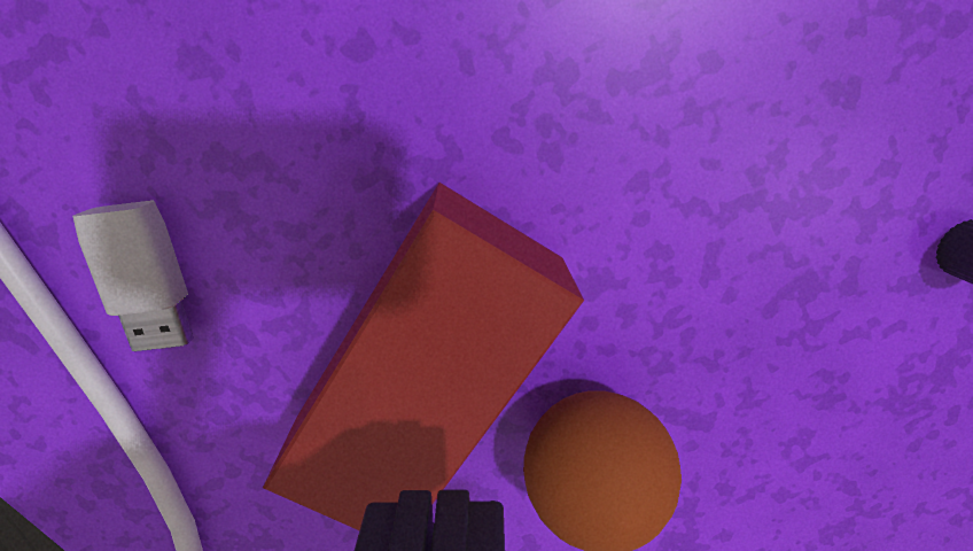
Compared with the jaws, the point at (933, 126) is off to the right.
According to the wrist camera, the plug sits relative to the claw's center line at 3 centimetres up.
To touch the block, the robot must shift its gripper 0 centimetres to the left, 1 centimetre up and 3 centimetres forward.
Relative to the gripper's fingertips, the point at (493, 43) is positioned 1 centimetre to the right, 8 centimetres up and 6 centimetres forward.
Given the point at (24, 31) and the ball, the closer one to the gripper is the ball.
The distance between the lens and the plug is 13 centimetres.
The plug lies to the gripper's left.
